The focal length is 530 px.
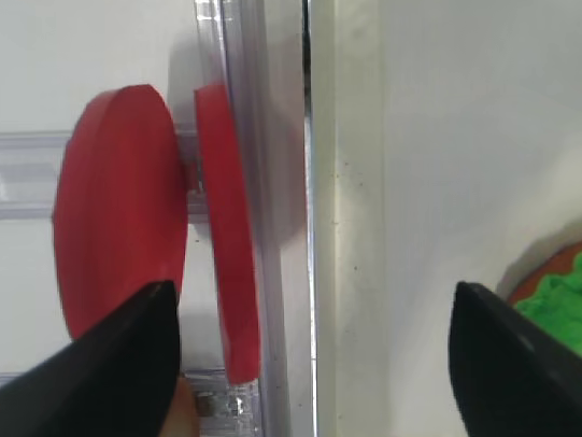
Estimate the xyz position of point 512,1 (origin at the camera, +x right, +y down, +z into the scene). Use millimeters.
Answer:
(70, -68, 161)

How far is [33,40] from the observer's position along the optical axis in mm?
176

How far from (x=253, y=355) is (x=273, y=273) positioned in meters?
0.09

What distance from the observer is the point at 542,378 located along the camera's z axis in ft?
0.26

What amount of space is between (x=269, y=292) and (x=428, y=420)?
0.10 metres

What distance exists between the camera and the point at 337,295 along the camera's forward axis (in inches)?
8.70

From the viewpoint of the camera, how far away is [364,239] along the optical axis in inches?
8.19

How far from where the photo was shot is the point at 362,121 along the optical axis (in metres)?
0.18

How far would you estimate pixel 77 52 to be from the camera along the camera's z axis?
177 mm

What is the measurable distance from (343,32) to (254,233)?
0.08 metres

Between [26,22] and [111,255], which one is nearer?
[111,255]

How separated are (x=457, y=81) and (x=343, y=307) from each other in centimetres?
10.3

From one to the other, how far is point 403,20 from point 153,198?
9.7 centimetres

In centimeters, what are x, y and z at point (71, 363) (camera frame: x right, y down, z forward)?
(-3.4, 2.2, 8.6)

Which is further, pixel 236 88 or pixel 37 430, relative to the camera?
pixel 236 88

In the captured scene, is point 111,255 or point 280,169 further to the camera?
point 280,169

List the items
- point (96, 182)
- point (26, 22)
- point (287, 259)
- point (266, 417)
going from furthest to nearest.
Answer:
1. point (266, 417)
2. point (287, 259)
3. point (26, 22)
4. point (96, 182)

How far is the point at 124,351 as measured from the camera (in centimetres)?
9.2

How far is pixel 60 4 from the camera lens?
0.17 meters

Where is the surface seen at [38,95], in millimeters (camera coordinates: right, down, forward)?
(-87, -43, 185)

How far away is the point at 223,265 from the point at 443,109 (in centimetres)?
10.3

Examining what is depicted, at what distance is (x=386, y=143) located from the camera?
187mm

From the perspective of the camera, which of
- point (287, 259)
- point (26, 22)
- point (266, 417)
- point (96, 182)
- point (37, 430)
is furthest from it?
point (266, 417)
